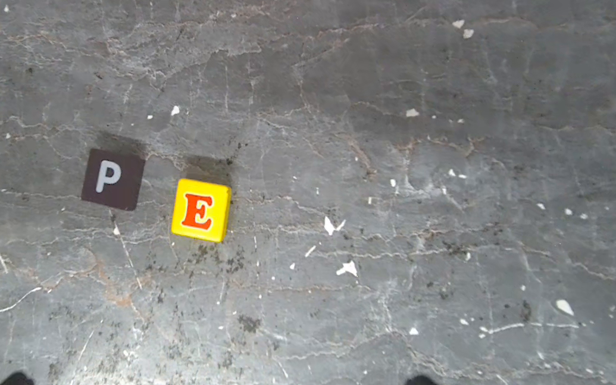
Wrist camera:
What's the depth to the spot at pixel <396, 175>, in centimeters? Somewhere near 24.2 cm.
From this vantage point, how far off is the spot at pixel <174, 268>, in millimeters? 232 mm or so.
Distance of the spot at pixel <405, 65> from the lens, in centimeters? The camera is 24.3 cm from the spot at pixel <405, 65>.
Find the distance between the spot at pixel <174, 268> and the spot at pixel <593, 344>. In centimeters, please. Just about 22.7 cm.
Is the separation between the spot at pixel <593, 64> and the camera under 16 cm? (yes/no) No
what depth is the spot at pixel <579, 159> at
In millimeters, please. It's roughly 250 mm from the lens.
